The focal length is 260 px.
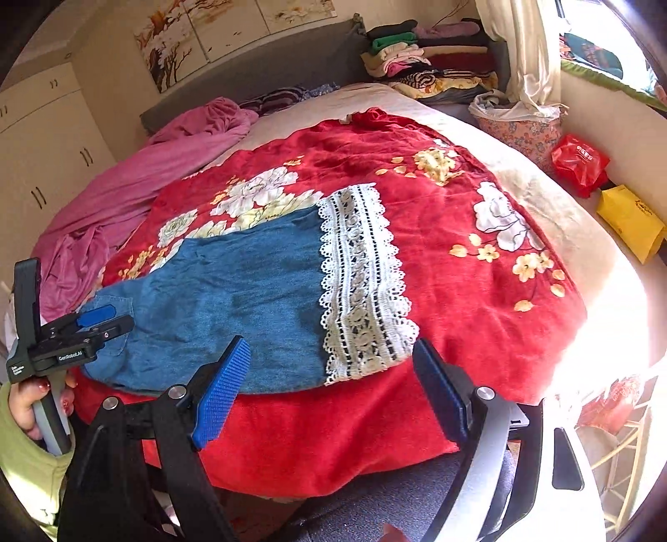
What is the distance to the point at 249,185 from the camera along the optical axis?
46.1cm

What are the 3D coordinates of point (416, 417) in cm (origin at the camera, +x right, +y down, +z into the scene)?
(5.2, 8.7, 13.2)

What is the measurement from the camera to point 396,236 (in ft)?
0.79

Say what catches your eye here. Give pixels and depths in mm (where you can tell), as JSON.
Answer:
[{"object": "lace hem", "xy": [362, 283]}, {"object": "yellow bag", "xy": [629, 221]}, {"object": "red bag", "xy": [580, 163]}, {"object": "pants", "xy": [233, 309], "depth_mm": 235}]

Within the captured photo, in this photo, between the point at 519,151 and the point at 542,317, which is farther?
the point at 519,151

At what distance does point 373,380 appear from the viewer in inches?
6.26

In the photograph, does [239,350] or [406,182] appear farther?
[406,182]

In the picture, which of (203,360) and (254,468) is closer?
(254,468)

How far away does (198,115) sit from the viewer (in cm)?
104.9

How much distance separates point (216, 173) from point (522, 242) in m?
0.73

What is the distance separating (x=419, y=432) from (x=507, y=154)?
0.43m

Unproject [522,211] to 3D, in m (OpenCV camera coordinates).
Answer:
(0.212, -0.070, 0.219)

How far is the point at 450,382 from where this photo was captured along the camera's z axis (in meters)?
0.08

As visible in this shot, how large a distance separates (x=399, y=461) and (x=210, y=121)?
142.0 cm

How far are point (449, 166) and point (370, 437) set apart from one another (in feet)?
1.11

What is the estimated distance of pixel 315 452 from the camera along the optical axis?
0.14 metres

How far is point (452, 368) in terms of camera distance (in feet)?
0.28

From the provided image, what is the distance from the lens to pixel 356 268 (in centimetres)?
21.3
